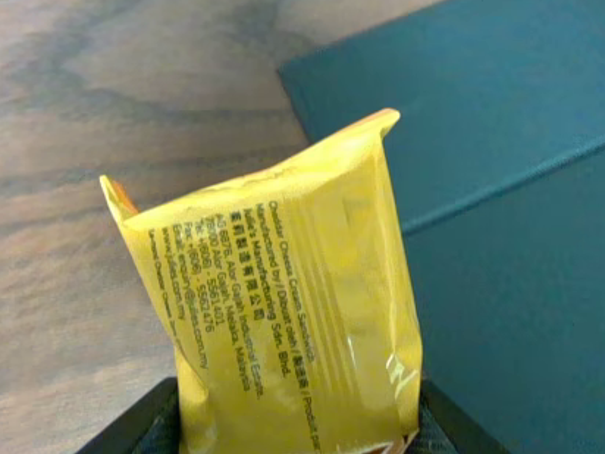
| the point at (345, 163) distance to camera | 8.2 cm. |
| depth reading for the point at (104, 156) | 17.6 cm. |
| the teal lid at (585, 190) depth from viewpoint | 18.3 cm. |
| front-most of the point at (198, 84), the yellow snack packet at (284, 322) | The yellow snack packet at (284, 322). |
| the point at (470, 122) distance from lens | 18.5 cm. |
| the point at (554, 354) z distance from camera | 17.4 cm. |
